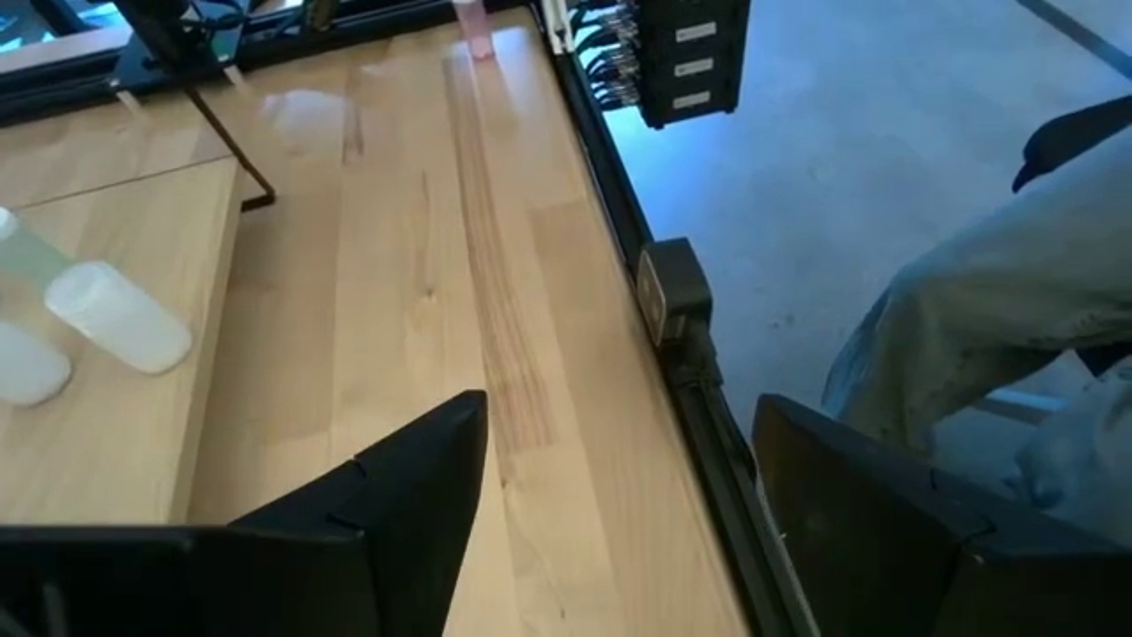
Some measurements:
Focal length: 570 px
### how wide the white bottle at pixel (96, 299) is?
1.4 in

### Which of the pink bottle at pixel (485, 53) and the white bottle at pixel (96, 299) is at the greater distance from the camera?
The pink bottle

